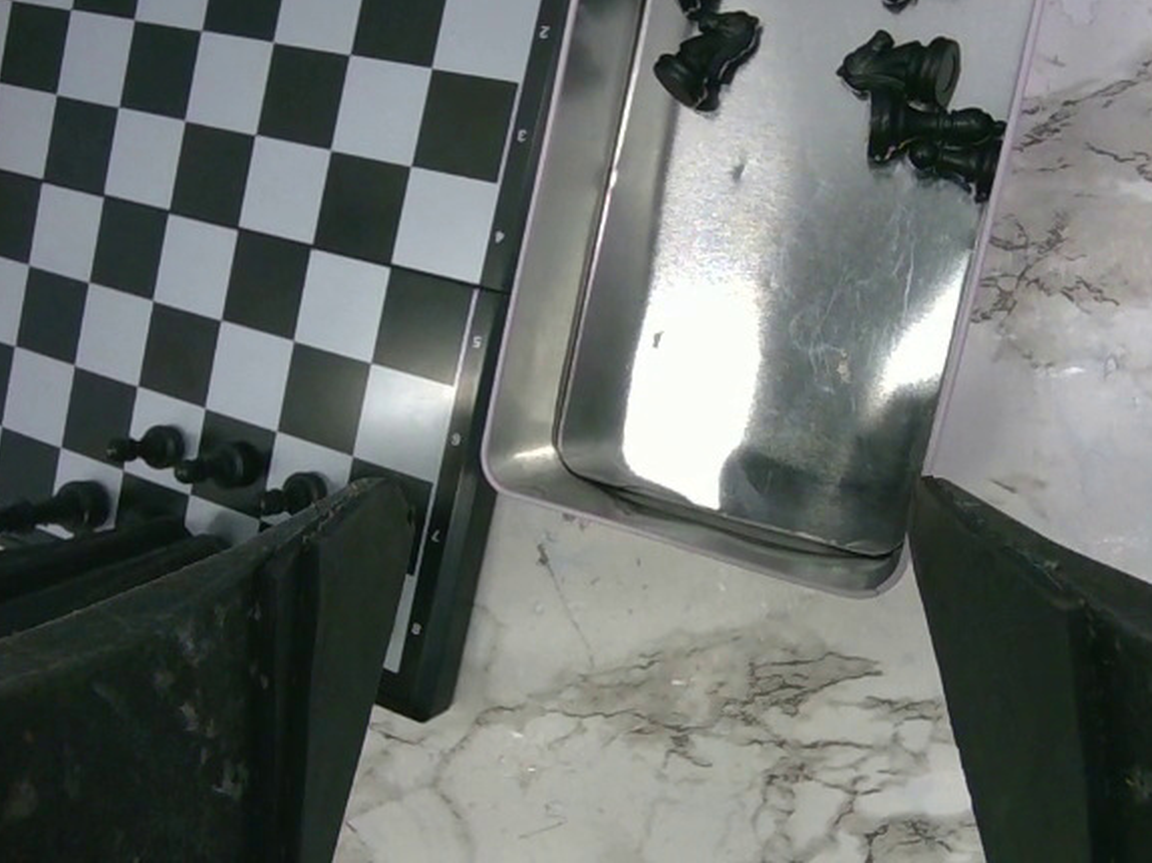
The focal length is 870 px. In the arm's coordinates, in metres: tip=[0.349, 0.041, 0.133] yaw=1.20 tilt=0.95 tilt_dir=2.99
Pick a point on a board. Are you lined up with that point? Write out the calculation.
Board: pixel (233, 101)
Spot straight below the gripper: (783, 464)
Gap right in the image: about -0.185 m
Gap up in the image: about 0.125 m
Image right, in the arm's axes = (cos(yaw), sin(yaw)) = (cos(1.20), sin(1.20)) = (0.362, 0.932)
Image up, in the arm's axes = (-sin(yaw), cos(yaw)) = (-0.932, 0.362)
Move = gap right * image right + gap up * image up = -0.185 * (0.362, 0.932) + 0.125 * (-0.932, 0.362) = (-0.183, -0.127) m
Goal = tip + move = (0.349, 0.041) + (-0.183, -0.127) = (0.166, -0.086) m
Length of the move = sqrt((-0.183)^2 + (-0.127)^2) = 0.223 m
Lined up (within 0.02 m)? 0.223 >= 0.02, so no
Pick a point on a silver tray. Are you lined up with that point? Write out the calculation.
Silver tray: pixel (747, 261)
Spot straight below the gripper: (783, 464)
Gap right in the image: about -0.010 m
Gap up in the image: about 0.061 m
Image right, in the arm's axes = (cos(yaw), sin(yaw)) = (cos(1.20), sin(1.20)) = (0.362, 0.932)
Image up, in the arm's axes = (-sin(yaw), cos(yaw)) = (-0.932, 0.362)
Move = gap right * image right + gap up * image up = -0.010 * (0.362, 0.932) + 0.061 * (-0.932, 0.362) = (-0.060, 0.013) m
Goal = tip + move = (0.349, 0.041) + (-0.060, 0.013) = (0.289, 0.054) m
Length of the move = sqrt((-0.060)^2 + 0.013^2) = 0.061 m
Lined up (within 0.02 m)? 0.061 >= 0.02, so no
